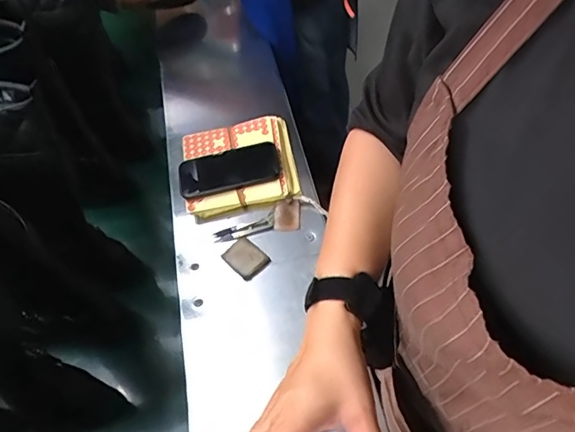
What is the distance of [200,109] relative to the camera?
1.079m

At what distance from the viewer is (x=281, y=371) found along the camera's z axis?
2.081ft

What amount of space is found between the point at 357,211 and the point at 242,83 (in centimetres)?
87.5

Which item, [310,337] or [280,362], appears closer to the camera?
[310,337]

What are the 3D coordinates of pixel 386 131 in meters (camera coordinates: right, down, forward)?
(0.086, -0.073, 0.397)

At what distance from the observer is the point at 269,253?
72.2cm

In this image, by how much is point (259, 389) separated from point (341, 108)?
39.10 inches

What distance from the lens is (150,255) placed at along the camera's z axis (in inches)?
40.45

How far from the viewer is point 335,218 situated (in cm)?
41.6

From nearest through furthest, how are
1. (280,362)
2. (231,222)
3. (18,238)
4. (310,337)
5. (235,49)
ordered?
(310,337) < (18,238) < (280,362) < (231,222) < (235,49)

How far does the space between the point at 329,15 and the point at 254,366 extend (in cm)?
85.3

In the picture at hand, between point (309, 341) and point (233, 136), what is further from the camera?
point (233, 136)

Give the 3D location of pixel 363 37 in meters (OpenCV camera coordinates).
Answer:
(0.220, -0.512, 1.323)

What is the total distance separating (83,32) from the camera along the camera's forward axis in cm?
73.7

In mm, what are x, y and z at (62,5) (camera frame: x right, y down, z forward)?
(-335, -313, 685)

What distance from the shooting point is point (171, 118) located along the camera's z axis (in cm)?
100.4

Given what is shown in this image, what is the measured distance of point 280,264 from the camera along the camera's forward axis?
2.304 ft

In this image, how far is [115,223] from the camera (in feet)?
2.939

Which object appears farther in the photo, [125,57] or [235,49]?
[235,49]

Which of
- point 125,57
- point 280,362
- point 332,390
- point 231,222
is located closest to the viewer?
point 332,390

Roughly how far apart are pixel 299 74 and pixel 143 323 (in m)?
0.701

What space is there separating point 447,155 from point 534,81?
1.97 inches

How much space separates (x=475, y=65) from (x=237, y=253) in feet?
1.742
